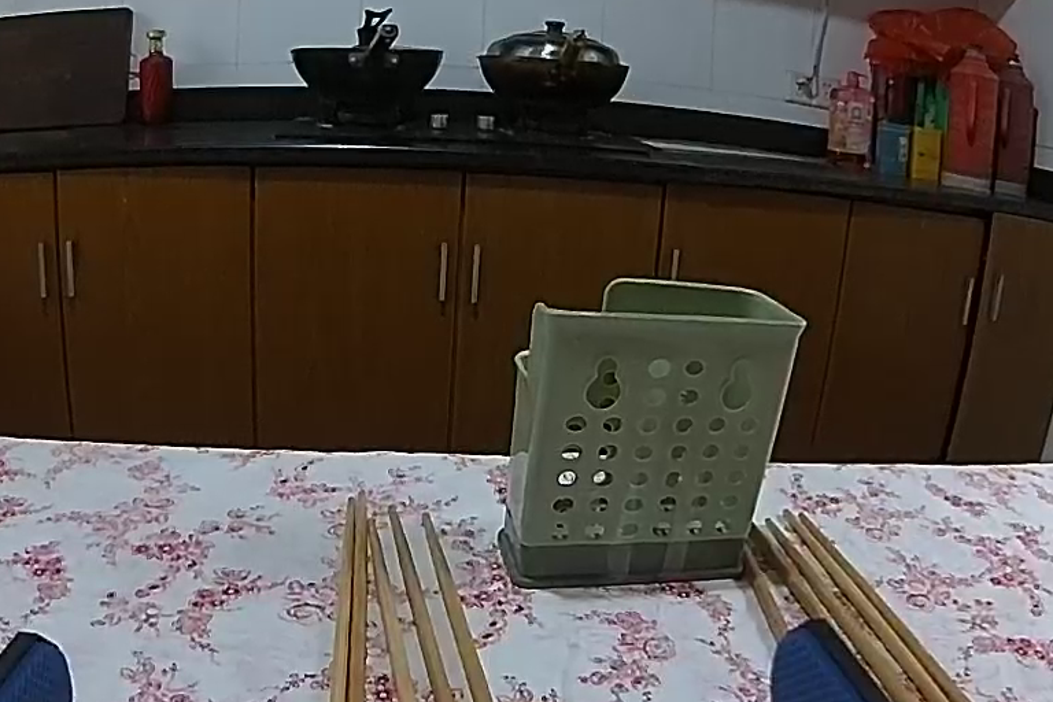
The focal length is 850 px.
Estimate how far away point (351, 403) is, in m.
1.592
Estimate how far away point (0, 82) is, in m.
1.779
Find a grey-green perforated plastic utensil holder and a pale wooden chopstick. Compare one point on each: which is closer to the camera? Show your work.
Grey-green perforated plastic utensil holder: pixel (649, 402), depth ≈ 37.6 cm
Pale wooden chopstick: pixel (337, 668), depth ≈ 33.2 cm
Comparison: 33.2 < 37.6
Answer: pale wooden chopstick
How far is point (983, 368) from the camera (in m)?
1.623
